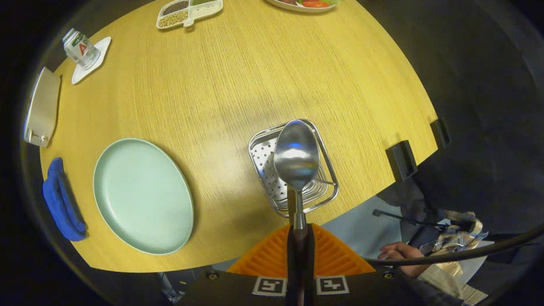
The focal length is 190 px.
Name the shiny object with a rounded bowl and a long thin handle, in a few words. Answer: a metal spoon
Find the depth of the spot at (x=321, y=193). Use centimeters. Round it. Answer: Approx. 27 cm.
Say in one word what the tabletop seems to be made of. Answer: Wood
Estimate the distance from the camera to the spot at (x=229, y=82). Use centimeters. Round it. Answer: Approx. 29 cm.
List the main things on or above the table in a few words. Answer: spoon, metal tray, green plate, blue cloth, divided dish, small bottle, white container
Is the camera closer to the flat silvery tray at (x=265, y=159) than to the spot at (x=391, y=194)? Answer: Yes.
